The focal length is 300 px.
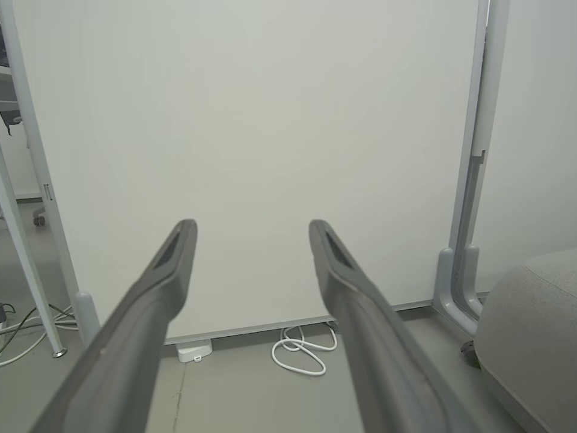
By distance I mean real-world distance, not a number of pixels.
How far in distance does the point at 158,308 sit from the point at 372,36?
714mm

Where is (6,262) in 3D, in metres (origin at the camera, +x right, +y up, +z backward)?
(-1.511, -0.251, -1.403)

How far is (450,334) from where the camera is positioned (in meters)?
0.87

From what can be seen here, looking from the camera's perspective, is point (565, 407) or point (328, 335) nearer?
point (565, 407)

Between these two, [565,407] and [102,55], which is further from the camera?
[102,55]

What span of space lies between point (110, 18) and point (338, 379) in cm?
93.2

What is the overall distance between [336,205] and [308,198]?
7.6 centimetres

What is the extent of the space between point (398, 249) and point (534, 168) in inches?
16.79

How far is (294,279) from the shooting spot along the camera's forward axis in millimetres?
776

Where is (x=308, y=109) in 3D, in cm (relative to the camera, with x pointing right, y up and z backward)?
(4.5, 23.6, -64.1)

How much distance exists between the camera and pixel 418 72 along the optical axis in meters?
0.67

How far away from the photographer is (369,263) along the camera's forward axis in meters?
0.81

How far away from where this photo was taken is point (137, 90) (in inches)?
21.82

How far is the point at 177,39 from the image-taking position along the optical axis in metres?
0.54

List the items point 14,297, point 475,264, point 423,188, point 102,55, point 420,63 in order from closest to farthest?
point 102,55
point 420,63
point 423,188
point 475,264
point 14,297

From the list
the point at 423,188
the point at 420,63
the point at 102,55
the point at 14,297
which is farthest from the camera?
the point at 14,297

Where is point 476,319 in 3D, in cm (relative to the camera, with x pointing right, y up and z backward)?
(52.0, -28.6, -85.0)

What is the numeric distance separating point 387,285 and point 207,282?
0.49 m

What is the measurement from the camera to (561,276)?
51.1 centimetres

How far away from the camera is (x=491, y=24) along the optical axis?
26.27 inches

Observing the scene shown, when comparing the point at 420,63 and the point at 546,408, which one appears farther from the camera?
the point at 420,63

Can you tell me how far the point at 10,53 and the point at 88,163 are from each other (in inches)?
9.63

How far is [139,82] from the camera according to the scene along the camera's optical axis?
1.805 feet
